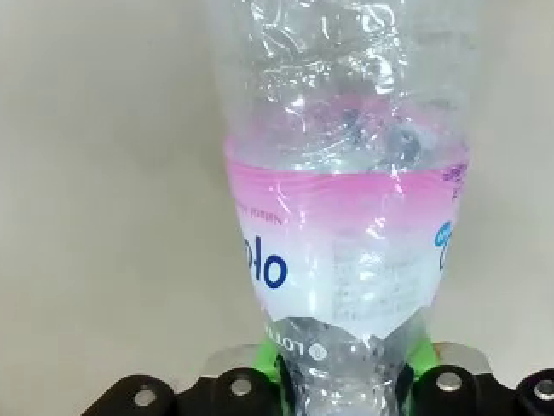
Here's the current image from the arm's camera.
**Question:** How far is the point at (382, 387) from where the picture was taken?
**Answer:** About 4.8 inches from the camera.

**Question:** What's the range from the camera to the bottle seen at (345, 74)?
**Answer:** It's roughly 3.9 inches from the lens.

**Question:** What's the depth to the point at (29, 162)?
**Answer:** Its depth is about 6.3 inches.

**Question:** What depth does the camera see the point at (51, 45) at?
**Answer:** It's roughly 5.8 inches from the lens.

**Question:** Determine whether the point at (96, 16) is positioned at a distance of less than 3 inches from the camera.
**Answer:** no

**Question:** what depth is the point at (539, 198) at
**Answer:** Estimated at 6.7 inches.

